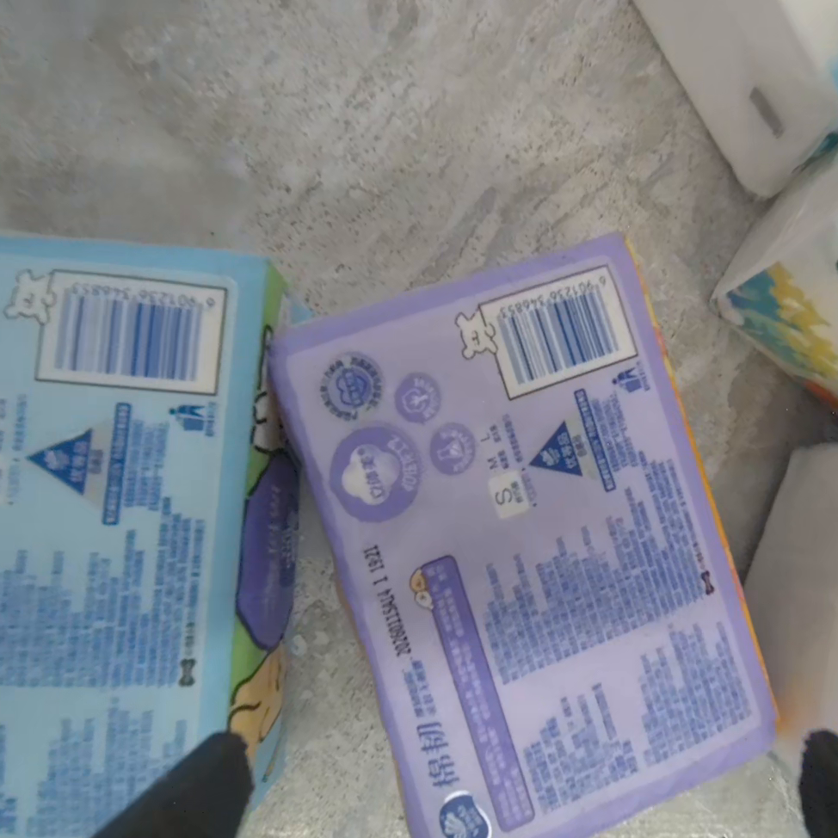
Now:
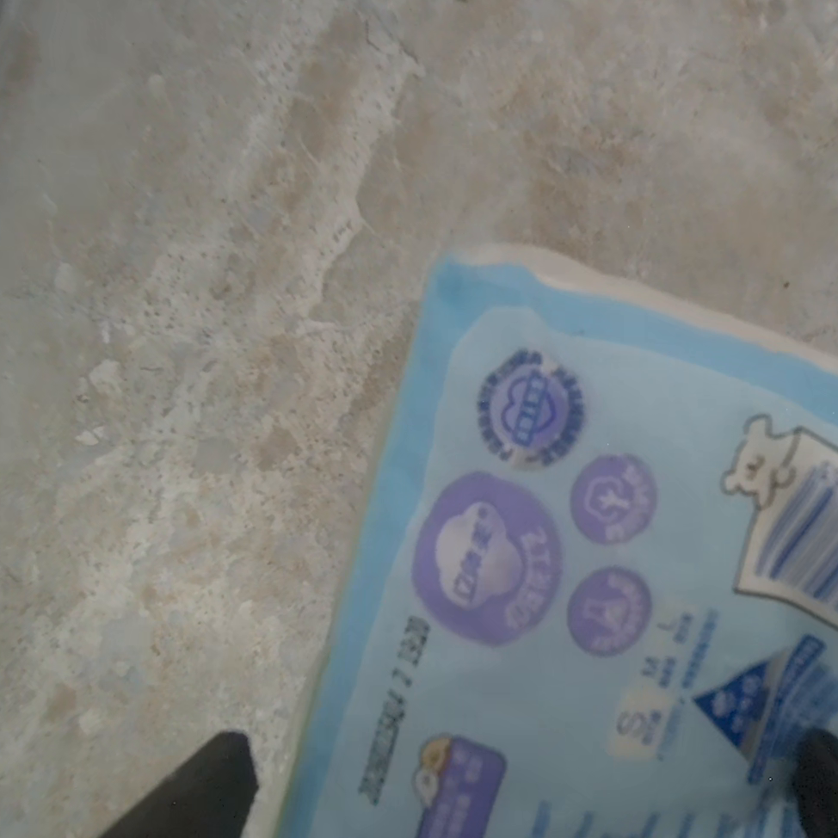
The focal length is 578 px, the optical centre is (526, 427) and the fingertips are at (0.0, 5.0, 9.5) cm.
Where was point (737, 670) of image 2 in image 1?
[64, 437]
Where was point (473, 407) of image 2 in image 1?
out of view
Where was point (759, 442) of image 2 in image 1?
[28, 284]
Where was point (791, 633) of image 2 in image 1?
[107, 407]
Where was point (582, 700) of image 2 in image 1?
out of view
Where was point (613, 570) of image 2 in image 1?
out of view
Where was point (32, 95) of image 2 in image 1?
out of view
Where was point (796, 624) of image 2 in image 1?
[106, 398]
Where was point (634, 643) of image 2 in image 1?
out of view
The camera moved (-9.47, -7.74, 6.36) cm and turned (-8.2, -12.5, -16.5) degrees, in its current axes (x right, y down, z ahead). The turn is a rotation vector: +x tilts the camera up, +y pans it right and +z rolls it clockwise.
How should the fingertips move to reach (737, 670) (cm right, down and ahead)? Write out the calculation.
Same point in image 1: (64, 437)
Lens distortion: small
With the camera's turn undone = (64, 437) rotated by (8.2, 12.5, 16.5) degrees = (259, 258)
Parallax in x = 259 - 737 = -478 px
Pixels from centre = 259 - 526 = -267 px
Depth = (focal length × move right - pixels from centre × move ahead) / parallax = (578 × (-9.47) - (-267) × 6.36) / (-478) = (-5473.66 - (-1698.12)) / (-478) = -3775.54 / (-478) = 7.9 cm
Right of the camera ≈ 2.9 cm
Down from the camera ≈ 3.1 cm
From the fingertips = (right, down, depth) - fingertips = (2.9, 3.1, 7.9) - (0.0, 5.0, 9.5) = (2.9, -1.9, -1.6) cm
Between the fingers? no
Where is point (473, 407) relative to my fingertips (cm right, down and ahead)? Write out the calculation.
Same point in image 1: out of view, so can't triangulate
Estimated depth ≈ 7.9 cm
Right of the camera = (x - centre x) × depth / focal length = (473 - 526) × 7.9 / 578 = -0.7 cm
Down from the camera = (y - centre y) × depth / focal length = (407 - 427) × 7.9 / 578 = -0.3 cm
From the fingertips = (right, down, depth) - fingertips = (-0.7, -0.3, 7.9) - (0.0, 5.0, 9.5) = (-0.7, -5.3, -1.6) cm
Between the fingers? no
